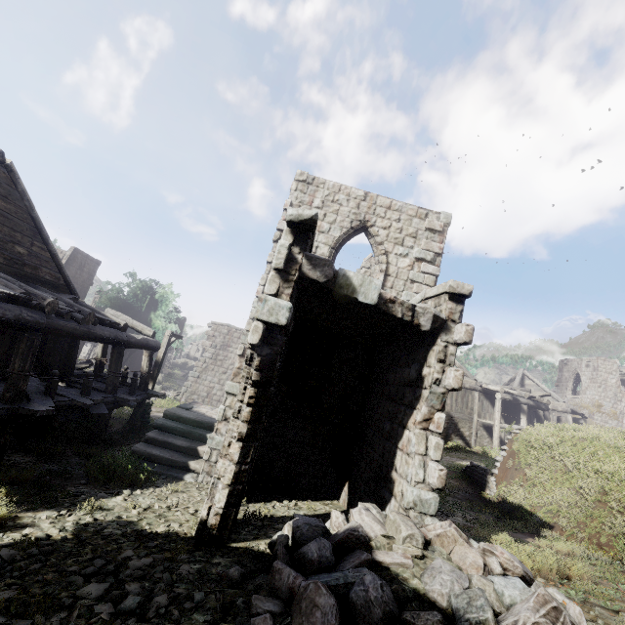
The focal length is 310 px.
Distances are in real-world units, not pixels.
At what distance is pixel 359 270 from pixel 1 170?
560 inches

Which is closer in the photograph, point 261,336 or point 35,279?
point 261,336

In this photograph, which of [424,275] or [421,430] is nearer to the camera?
[421,430]

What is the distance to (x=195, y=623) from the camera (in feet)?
10.0

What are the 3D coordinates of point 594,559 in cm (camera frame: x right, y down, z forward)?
(592, 518, 657)

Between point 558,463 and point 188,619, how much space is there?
471 inches

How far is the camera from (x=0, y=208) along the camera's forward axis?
884cm

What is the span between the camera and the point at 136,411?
13875mm

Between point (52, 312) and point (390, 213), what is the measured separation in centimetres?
1090

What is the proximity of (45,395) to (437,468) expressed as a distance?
10.3 metres

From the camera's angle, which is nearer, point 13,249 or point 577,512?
point 577,512

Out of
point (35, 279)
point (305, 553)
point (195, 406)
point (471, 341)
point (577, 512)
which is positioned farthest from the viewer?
point (195, 406)

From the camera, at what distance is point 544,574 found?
5121 millimetres

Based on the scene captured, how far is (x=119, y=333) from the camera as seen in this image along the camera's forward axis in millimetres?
11719

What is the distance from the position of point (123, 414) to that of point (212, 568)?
50.4ft

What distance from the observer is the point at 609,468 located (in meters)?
8.82

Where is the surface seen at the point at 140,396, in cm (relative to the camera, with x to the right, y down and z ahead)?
(-746, 366, 1353)

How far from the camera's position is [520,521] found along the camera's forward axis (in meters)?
9.58

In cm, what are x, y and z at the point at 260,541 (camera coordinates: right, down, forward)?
(-88, 388, 529)

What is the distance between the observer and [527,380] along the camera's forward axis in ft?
104

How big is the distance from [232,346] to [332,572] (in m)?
22.0

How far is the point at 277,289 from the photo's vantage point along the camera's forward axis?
188 inches

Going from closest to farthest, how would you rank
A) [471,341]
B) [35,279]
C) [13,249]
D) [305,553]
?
[305,553]
[471,341]
[13,249]
[35,279]
